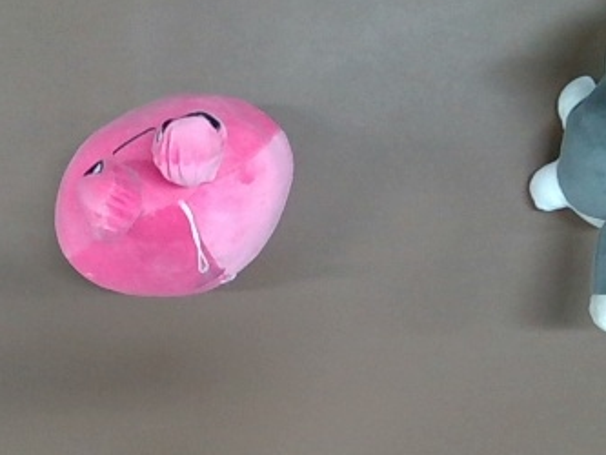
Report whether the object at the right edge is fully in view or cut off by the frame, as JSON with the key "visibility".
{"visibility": "cut off"}
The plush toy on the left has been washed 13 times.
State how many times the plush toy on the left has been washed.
The plush toy on the left has been washed 13 times.
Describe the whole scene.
A rounded pink plush toy with two round nubs and a white loop lies on the left of a plain brownish-grey surface. At the right edge, part of a grey and white soft toy is visible, cut off by the frame.
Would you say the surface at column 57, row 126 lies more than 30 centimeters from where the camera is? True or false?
true
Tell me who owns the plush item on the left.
The photo doesn't show who owns it, so I can't tell.
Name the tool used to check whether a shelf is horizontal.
A spirit level.
